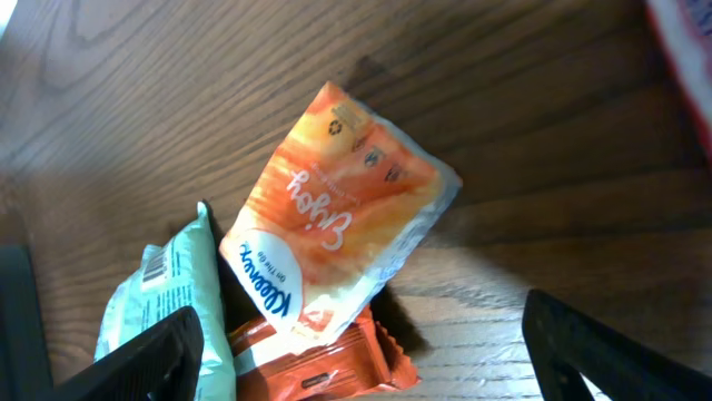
Determine whether the gripper fingers lie to the left or right of the pale green packet seen at column 174, row 282 in image coordinates.

Right.

Considering the location of the orange snack packet seen at column 352, row 368, what displacement along the camera's left/right, up/down and forward/back would the pale green packet seen at column 174, row 282 need to reach it?

84 millimeters to the right, 20 millimeters down, 43 millimeters back.

